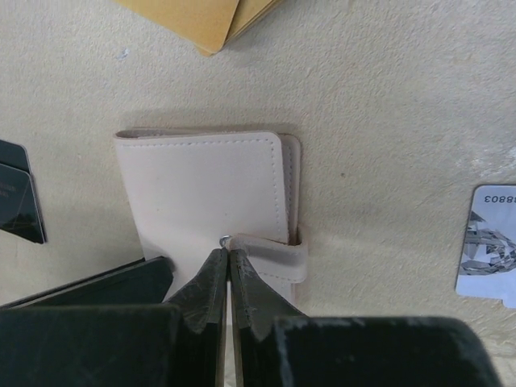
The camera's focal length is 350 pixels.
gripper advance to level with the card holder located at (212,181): 23 mm.
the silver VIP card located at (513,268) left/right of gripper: Right.
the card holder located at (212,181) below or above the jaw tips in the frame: Above.
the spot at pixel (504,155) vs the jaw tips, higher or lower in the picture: Higher.
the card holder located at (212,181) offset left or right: Left: 7 mm.
